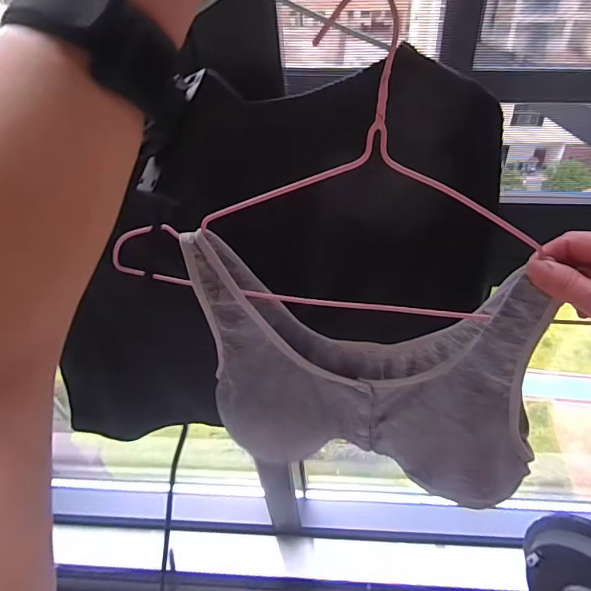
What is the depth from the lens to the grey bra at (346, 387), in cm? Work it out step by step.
Opposite edges: (184, 262), (557, 307)
Actual size across the line of sight ≈ 33.4 cm
Apparent size = √((557 - 184)² + (307 - 262)²) = 376 px
Focal length ≈ 430 px
Depth = focal length × actual size / apparent size = 430 × 33.4 / 376 = 38.2 cm
